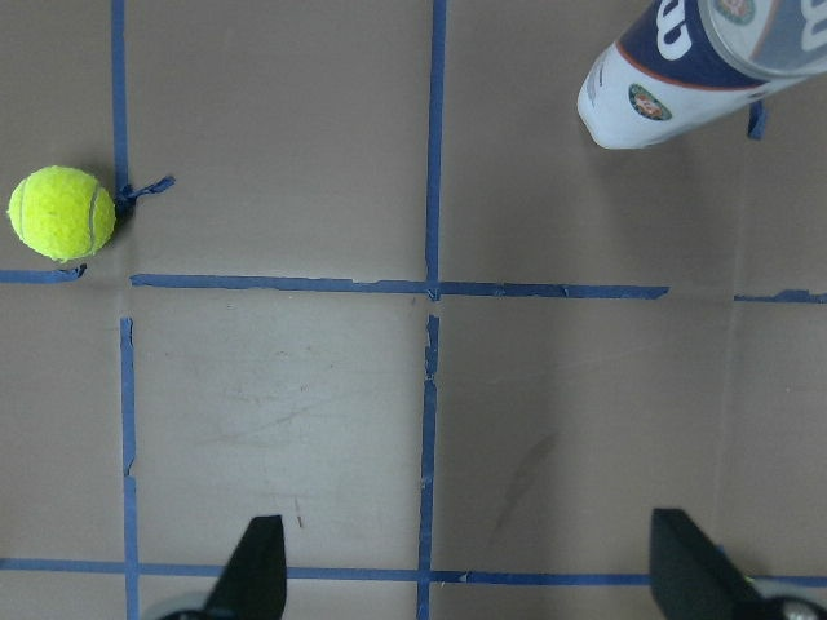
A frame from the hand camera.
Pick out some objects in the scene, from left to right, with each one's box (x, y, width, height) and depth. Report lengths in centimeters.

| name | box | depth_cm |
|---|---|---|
| yellow tennis ball | [8, 167, 108, 95] | 40.5 |
| white and blue canister | [578, 0, 249, 149] | 28.6 |

